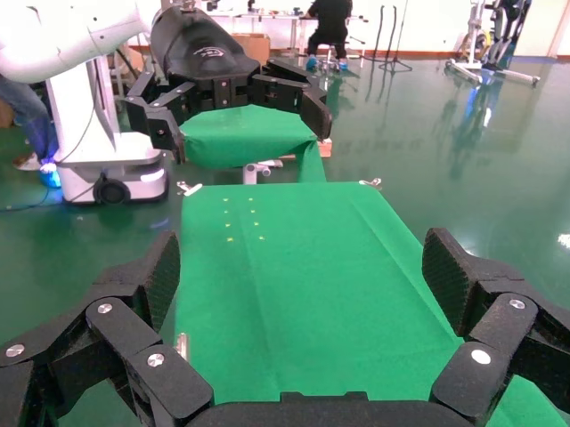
- What's the distance from my viewpoint to the spot at pixel (38, 164)?
- 2.13 m
- Tell me how far into the scene the spot at pixel (346, 135) sits, measured from the camera.
- 2.76 m
- how far away is the spot at pixel (419, 120) from the camera in this shot
- 3.01 m
- camera distance: the spot at pixel (449, 136) less than the spot at pixel (469, 173)? Write 1 for yes and 0 for no.
- 0
- Find the depth of the spot at pixel (565, 87).
- 3.78 m
- Between the spot at pixel (565, 87) and the spot at pixel (449, 136), what's the distance?
- 1.98 m
- Tell me the distance from the viewpoint to the spot at pixel (298, 25).
- 4.11 m
